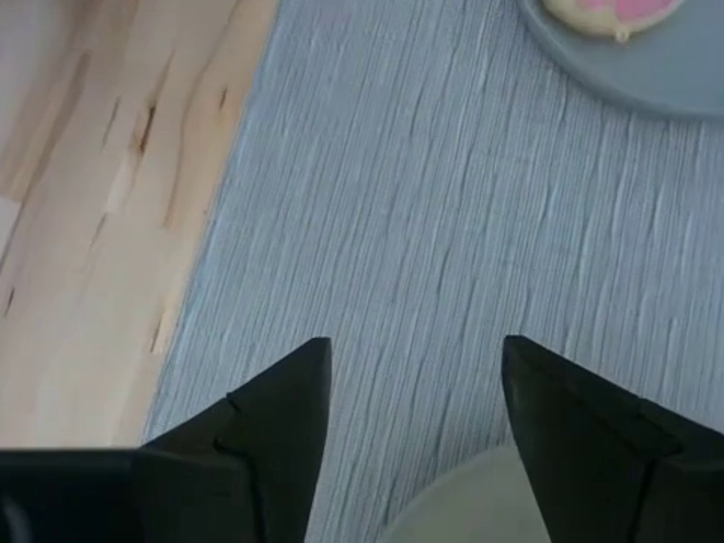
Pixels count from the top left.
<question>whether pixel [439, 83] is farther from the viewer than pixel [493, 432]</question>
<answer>Yes.</answer>
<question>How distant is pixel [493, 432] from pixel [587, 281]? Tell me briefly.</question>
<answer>Somewhere around 87 mm.</answer>
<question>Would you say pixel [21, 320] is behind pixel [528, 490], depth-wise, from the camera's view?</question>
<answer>Yes.</answer>
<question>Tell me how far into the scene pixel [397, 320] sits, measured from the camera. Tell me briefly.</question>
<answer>239 mm.</answer>
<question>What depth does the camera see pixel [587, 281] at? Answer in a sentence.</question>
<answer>Pixel [587, 281] sits about 237 mm away.</answer>
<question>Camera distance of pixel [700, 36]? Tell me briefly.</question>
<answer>Somewhere near 254 mm.</answer>
